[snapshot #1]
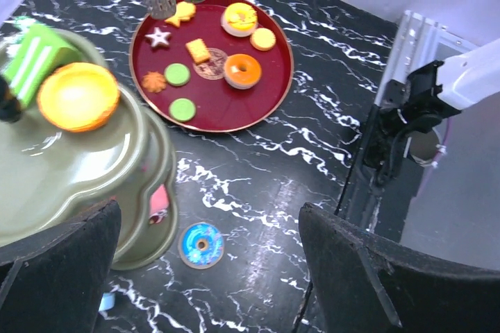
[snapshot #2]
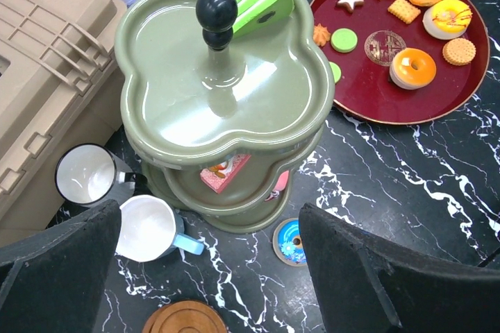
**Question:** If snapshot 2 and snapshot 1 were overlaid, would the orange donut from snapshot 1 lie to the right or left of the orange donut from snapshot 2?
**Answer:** Left.

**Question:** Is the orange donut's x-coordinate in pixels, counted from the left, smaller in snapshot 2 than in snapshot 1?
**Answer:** No.

